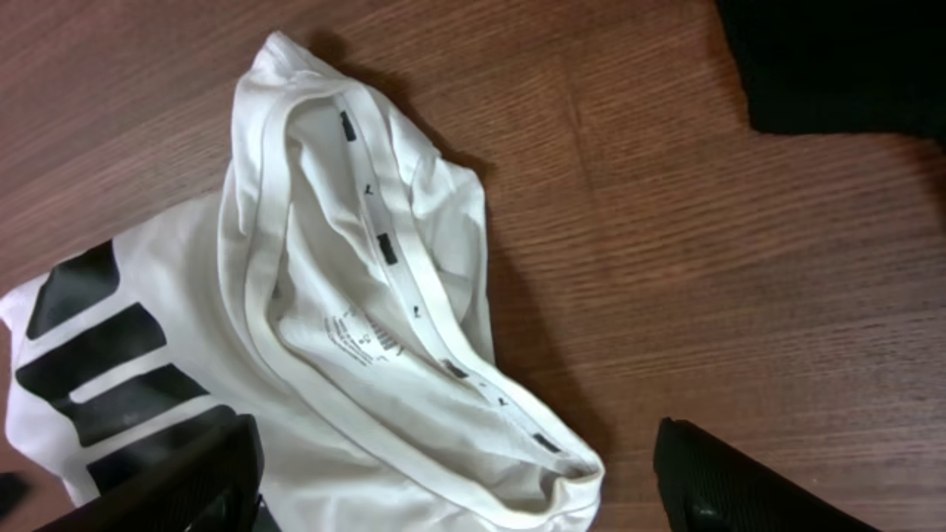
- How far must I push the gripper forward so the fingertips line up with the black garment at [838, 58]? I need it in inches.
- 4.2 in
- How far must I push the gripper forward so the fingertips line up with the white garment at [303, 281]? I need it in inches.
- 4.0 in
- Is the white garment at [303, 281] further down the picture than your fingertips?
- No
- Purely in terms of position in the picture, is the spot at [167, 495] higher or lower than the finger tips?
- Lower
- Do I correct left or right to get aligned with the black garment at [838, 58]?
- Right
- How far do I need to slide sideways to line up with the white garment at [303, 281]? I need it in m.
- Left by 0.067 m
